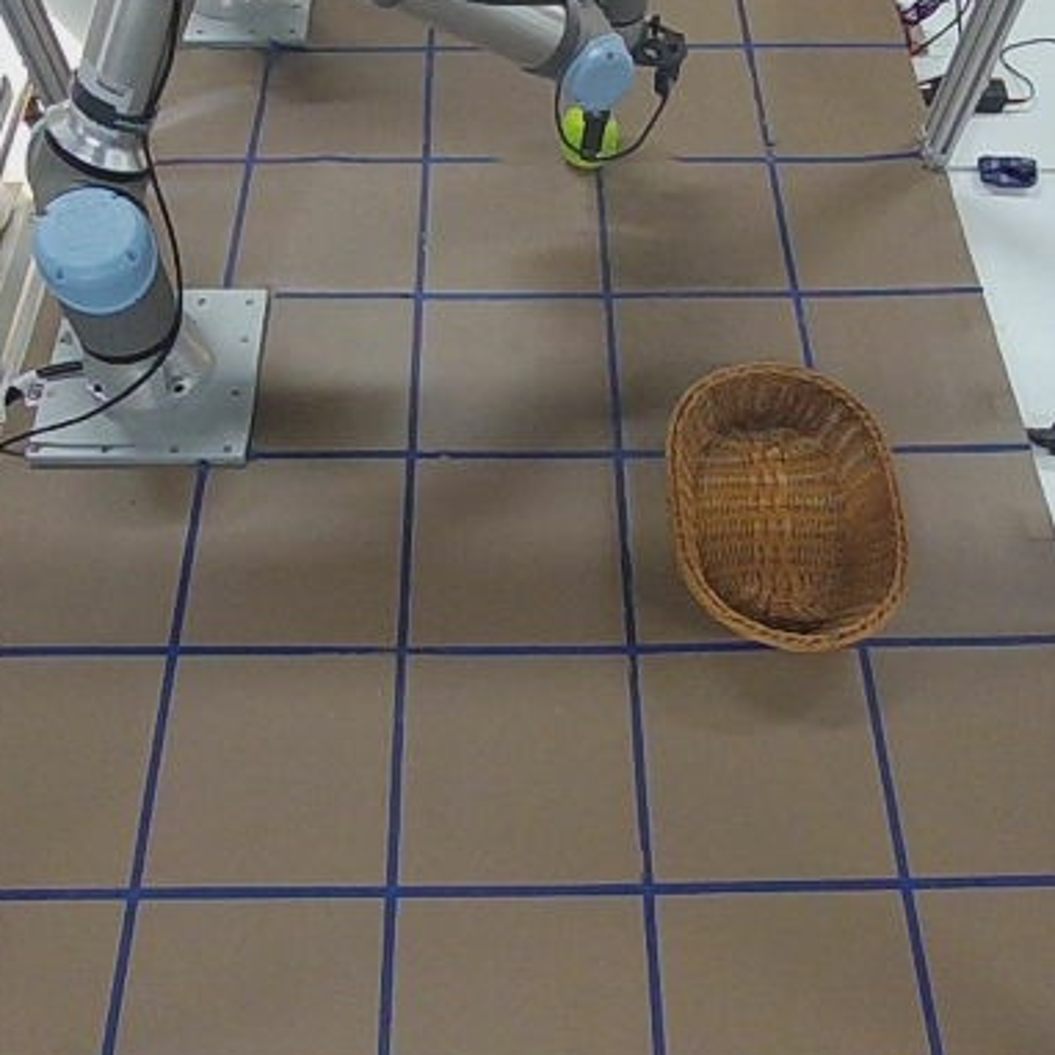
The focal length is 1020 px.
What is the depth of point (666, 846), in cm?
96.2
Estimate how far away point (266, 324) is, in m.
1.270
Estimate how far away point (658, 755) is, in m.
1.007
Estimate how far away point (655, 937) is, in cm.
92.5
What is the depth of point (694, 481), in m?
1.132
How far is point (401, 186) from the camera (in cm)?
139.8
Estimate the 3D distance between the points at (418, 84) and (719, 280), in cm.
55.7
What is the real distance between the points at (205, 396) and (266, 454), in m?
0.105
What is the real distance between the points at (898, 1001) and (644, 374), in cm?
70.8
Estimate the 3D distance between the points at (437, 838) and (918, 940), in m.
0.446
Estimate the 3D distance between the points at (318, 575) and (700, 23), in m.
1.062
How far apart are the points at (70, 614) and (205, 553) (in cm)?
15.2
